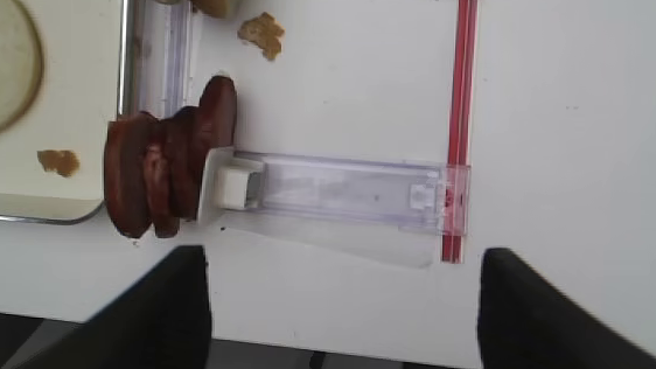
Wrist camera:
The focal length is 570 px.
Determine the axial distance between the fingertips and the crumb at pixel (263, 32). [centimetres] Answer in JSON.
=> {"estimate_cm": 22.3}
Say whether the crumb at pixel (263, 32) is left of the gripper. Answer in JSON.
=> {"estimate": true}
